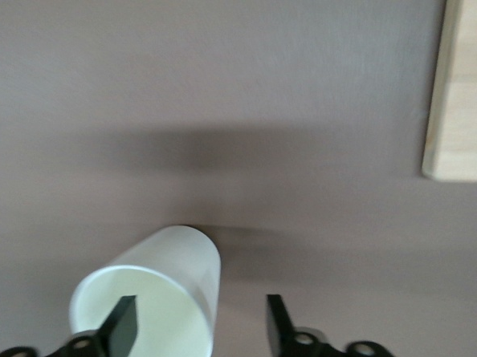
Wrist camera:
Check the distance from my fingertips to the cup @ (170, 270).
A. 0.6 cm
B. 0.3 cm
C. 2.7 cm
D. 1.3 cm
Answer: C
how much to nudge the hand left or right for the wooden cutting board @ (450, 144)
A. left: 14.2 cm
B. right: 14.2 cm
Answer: B
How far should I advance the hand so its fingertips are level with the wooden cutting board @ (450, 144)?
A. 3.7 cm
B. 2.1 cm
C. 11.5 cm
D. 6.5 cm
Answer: B
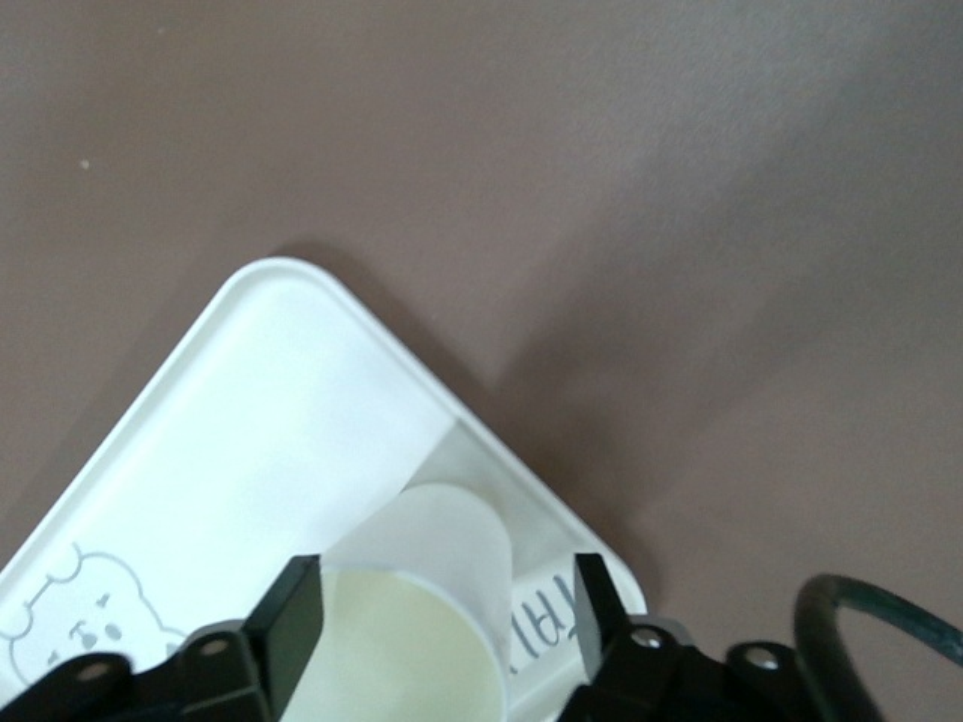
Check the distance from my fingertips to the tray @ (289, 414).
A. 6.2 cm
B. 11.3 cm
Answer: B
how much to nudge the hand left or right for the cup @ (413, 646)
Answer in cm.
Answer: Left: 0.8 cm.
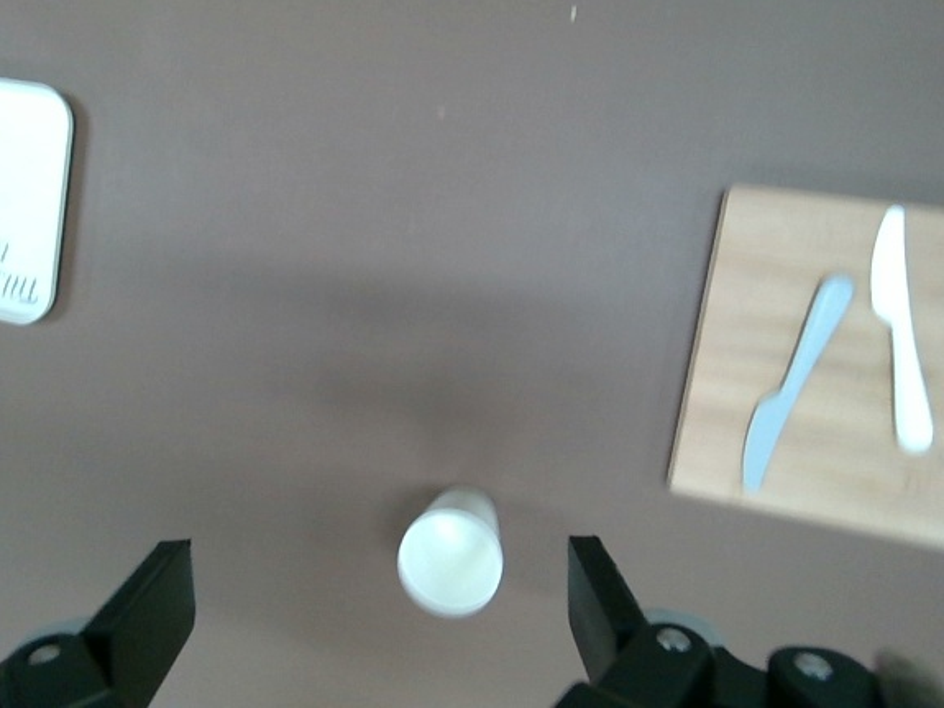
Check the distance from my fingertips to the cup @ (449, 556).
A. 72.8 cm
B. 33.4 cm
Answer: B
